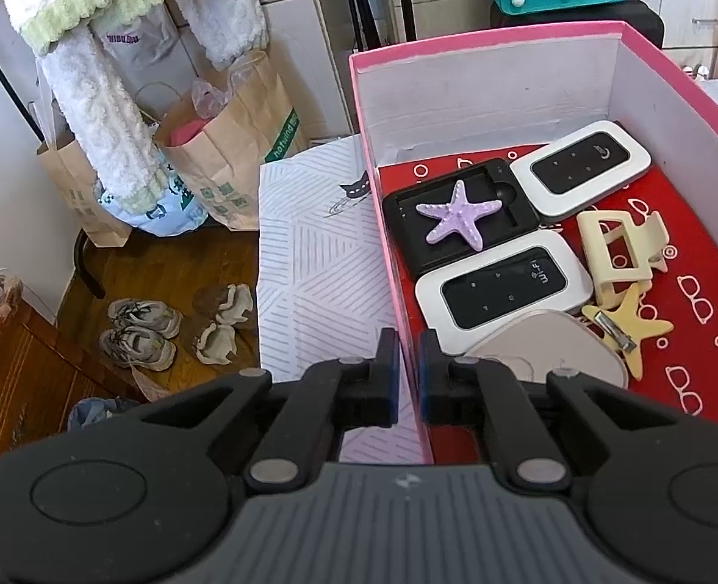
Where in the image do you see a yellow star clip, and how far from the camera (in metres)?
[634,324], 0.212 metres

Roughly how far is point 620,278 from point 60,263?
135.7 centimetres

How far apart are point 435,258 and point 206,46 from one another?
88.6 centimetres

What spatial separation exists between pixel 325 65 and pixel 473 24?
0.400 meters

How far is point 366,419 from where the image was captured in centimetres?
10.2

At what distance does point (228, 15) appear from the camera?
83.5 cm

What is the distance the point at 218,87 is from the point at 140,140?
39.4 centimetres

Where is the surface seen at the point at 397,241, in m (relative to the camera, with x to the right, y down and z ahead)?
(0.024, -0.032, 0.284)

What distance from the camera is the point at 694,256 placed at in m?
0.222

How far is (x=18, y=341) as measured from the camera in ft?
2.029

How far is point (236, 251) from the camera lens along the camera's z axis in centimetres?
119.8

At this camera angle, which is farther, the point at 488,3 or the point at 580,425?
the point at 488,3

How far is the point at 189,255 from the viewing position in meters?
1.236

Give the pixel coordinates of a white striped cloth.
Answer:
(307,272)

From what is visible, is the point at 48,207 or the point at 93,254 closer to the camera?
the point at 48,207

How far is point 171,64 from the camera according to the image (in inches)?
41.04

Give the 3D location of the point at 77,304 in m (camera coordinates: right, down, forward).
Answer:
(-0.835, 0.064, 1.164)

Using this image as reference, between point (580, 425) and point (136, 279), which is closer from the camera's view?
point (580, 425)

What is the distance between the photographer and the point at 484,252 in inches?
10.41

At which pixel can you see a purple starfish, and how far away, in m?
(460, 220), 0.272 m
